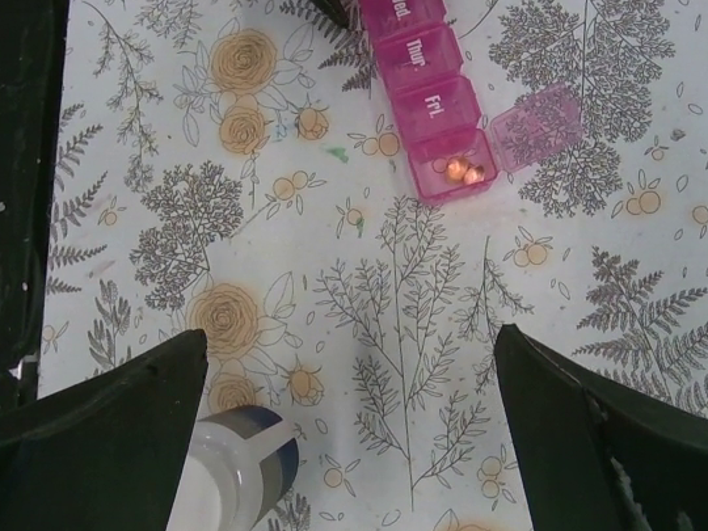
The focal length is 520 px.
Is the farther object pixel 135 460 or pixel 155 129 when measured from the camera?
pixel 155 129

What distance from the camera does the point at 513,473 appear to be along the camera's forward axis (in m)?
0.240

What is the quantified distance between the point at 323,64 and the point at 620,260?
18.6 centimetres

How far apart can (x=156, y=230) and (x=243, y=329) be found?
0.076m

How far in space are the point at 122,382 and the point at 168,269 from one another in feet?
0.620

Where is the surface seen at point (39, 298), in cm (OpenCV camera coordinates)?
(-18.1, 1.9, 29.4)

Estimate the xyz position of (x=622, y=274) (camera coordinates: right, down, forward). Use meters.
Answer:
(0.129, 0.004, 0.247)

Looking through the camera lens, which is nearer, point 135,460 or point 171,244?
point 135,460

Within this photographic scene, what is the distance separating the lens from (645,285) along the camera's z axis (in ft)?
0.801

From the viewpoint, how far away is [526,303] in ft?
0.824

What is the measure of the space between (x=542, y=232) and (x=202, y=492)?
0.626ft

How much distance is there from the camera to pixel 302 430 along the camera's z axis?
258 mm

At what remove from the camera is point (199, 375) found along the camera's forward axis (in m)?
0.143

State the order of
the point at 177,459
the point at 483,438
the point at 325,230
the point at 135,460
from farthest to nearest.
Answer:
1. the point at 325,230
2. the point at 483,438
3. the point at 177,459
4. the point at 135,460

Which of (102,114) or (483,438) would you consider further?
(102,114)

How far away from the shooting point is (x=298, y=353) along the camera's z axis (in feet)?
0.866

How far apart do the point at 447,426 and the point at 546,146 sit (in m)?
0.149

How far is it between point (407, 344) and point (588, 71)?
0.549 feet

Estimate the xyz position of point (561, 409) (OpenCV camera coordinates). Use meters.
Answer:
(0.042, 0.029, 0.102)

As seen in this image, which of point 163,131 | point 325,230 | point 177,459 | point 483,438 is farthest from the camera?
point 163,131

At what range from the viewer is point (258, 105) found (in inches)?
11.34

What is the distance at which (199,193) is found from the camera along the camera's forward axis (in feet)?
0.936

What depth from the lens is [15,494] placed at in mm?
67
